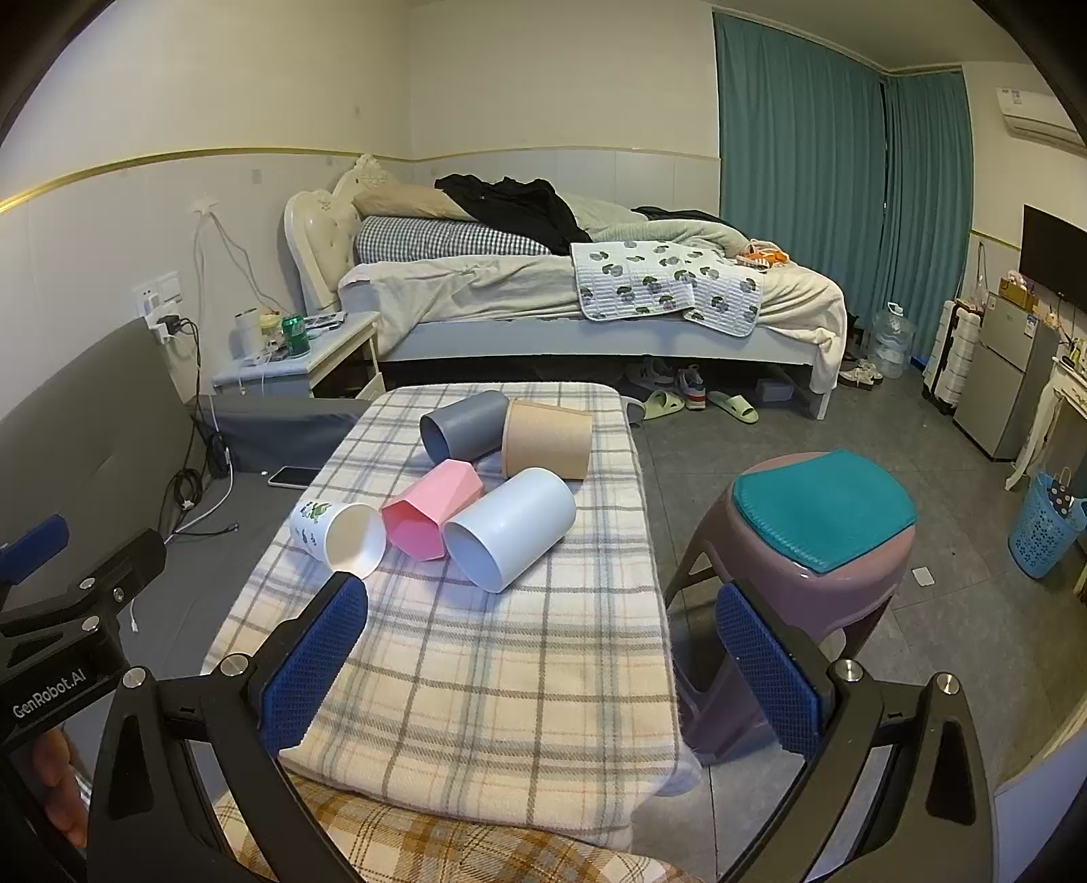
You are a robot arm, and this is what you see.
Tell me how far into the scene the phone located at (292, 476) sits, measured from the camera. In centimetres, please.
Maybe 79.6 centimetres.
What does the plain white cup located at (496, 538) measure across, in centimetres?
I'd estimate 6.6 centimetres.
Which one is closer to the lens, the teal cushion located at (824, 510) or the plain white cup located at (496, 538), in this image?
The plain white cup, by the look of it.
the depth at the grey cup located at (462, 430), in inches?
About 17.9 inches from the camera.
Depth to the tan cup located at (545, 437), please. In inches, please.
About 16.4 inches.
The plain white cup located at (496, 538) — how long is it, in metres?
My estimate is 0.115 metres.
